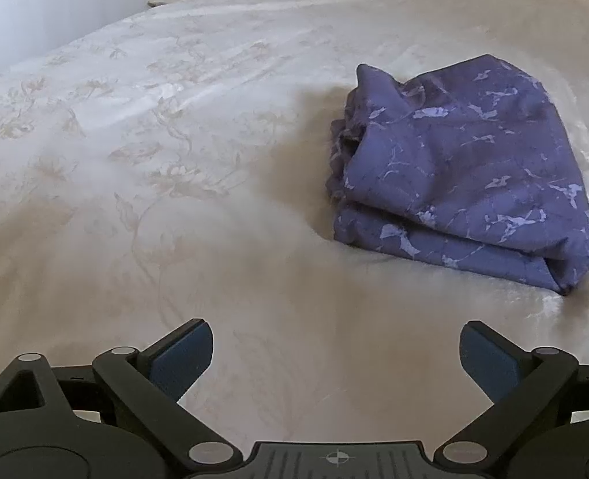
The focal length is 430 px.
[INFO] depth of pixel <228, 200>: 342 mm.
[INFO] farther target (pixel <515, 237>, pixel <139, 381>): Pixel <515, 237>.
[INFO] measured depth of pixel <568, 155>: 321 mm.
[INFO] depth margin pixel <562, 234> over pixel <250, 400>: 54 mm.
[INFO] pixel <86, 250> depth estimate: 289 mm.
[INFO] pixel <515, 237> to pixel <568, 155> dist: 134 mm.
